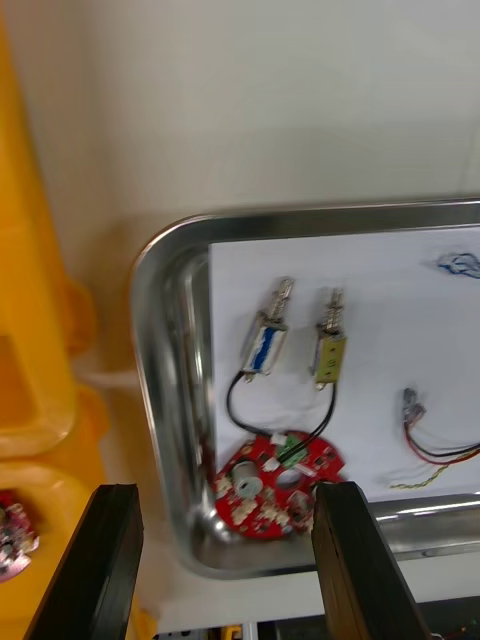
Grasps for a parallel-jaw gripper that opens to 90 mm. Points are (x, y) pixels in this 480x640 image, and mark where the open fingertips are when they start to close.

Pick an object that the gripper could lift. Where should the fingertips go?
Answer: [[291, 345], [355, 350]]

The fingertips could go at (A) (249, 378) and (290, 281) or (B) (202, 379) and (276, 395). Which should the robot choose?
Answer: A

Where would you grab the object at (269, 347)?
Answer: [[234, 371], [301, 295]]

